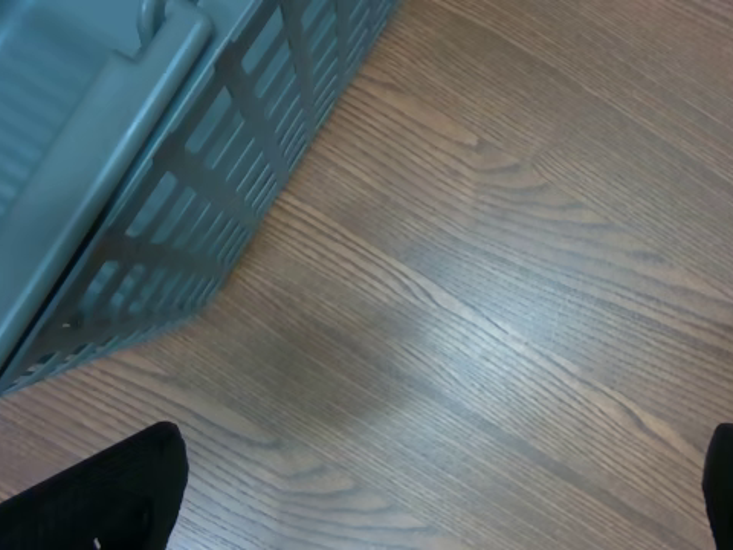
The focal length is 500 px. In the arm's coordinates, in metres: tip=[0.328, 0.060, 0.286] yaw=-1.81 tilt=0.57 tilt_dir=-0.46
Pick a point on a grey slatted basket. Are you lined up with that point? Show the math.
Grey slatted basket: pixel (107, 246)
Going straight down, the gripper lands at: (380, 357)
Gap right in the picture ≈ -0.094 m
Gap up in the picture ≈ 0.048 m
Picture right, in the arm's axes = (cos(yaw), sin(yaw)) = (cos(-1.81), sin(-1.81)) = (-0.237, -0.972)
Picture up, in the arm's axes = (-sin(yaw), cos(yaw)) = (0.972, -0.237)
Move = gap right * picture right + gap up * picture up = -0.094 * (-0.237, -0.972) + 0.048 * (0.972, -0.237) = (0.069, 0.080) m
Target = tip + move = (0.328, 0.060) + (0.069, 0.080) = (0.397, 0.140) m
Distance to move = sqrt(0.069^2 + 0.080^2) = 0.106 m
Lined up (within 0.02 m)? 0.106 >= 0.02, so no
